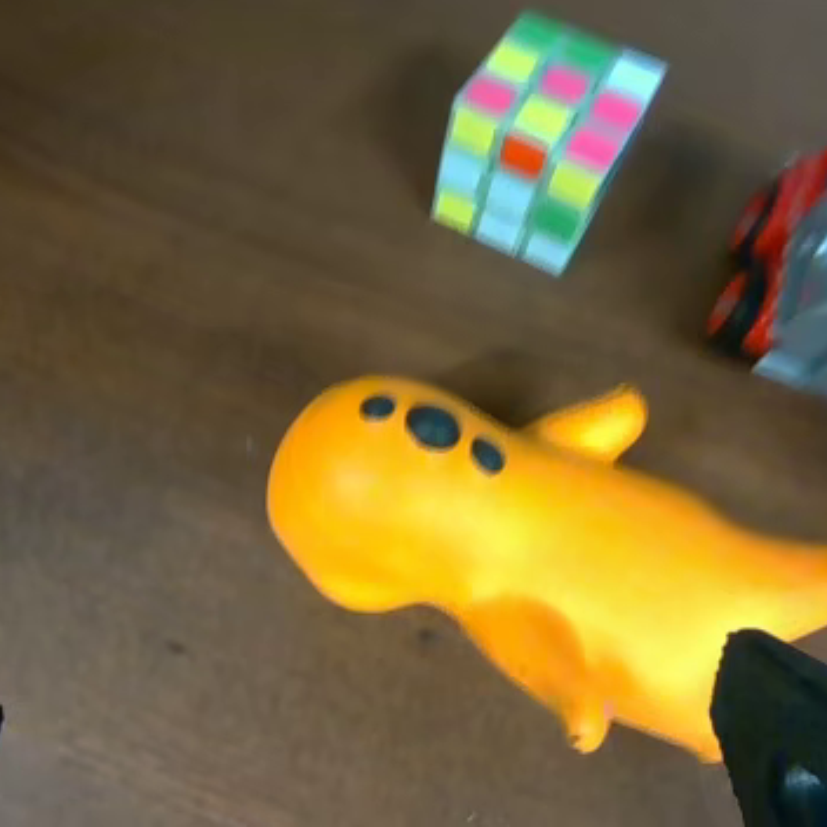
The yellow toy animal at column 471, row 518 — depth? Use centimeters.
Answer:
18.2 cm
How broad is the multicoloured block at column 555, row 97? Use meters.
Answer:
0.057 m
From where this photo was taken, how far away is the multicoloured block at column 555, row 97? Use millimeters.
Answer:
256 mm
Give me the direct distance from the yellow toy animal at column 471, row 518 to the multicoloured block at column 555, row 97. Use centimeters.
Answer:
15.5 cm
